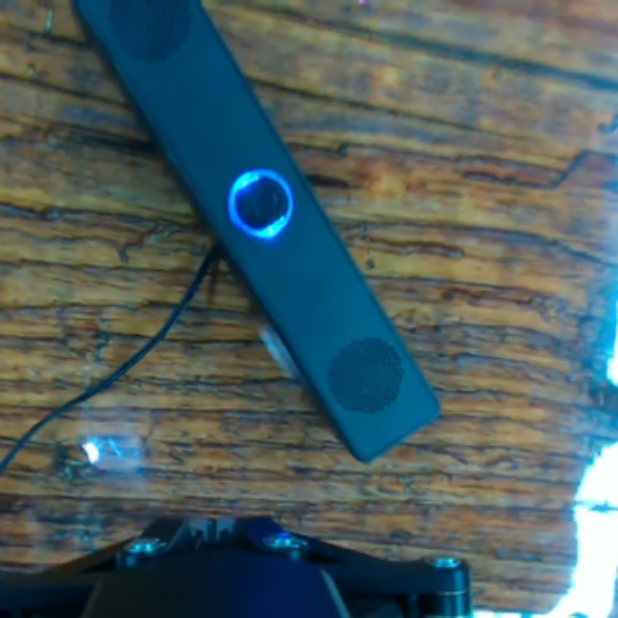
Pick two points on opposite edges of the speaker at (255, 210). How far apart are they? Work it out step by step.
True size ≈ 5.9 cm
Opposite edges: (217, 234), (306, 180)
Apparent size = √((306 − 217)² + (234 − 180)²) = 104 px
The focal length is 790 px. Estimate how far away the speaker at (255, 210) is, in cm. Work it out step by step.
Distance from the camera = focal length × true size / apparent size = 790 × 5.9 / 104 = 44.8 cm
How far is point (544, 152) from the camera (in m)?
0.512
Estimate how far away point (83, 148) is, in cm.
48.7
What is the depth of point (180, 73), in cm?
43.3
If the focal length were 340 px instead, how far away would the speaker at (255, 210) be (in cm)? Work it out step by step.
Distance from the camera = focal length × true size / apparent size = 340 × 5.9 / 104 = 19.3 cm
